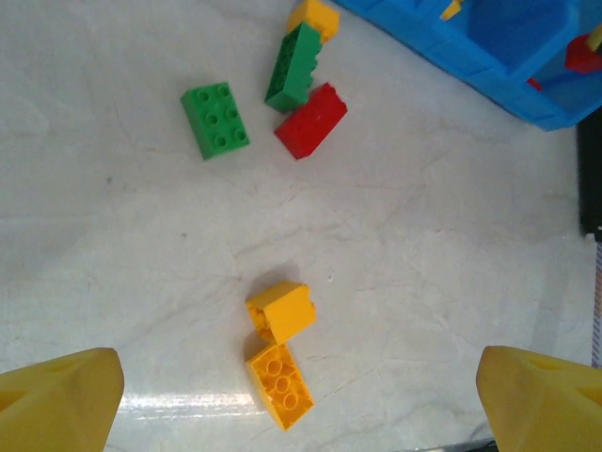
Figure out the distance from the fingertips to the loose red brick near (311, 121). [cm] roughly 24.3cm
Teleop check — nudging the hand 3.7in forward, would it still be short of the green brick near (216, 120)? yes
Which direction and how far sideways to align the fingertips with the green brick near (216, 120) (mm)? Should be 55mm to the left.
